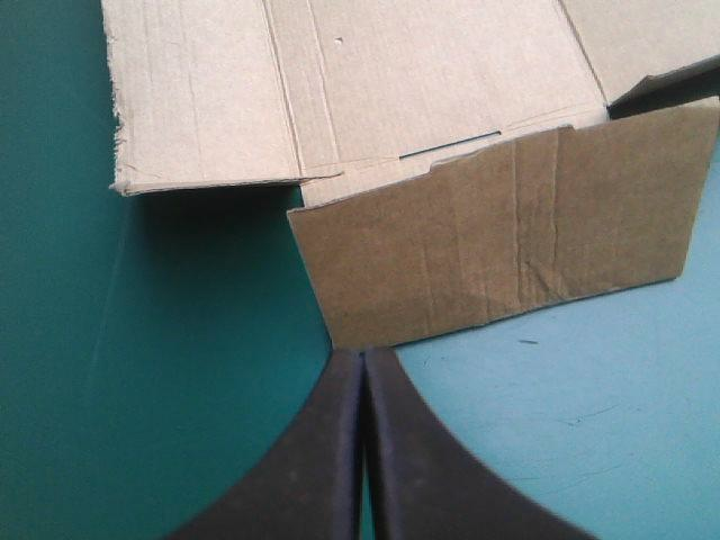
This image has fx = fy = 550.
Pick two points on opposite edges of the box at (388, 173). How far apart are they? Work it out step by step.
Physical size ≈ 26.8 cm
Endpoints: (117, 173), (705, 173)
Size in pixels = 705 - 117 = 588 px
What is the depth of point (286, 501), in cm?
6.6
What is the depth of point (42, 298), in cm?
30.8
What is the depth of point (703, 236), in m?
0.282
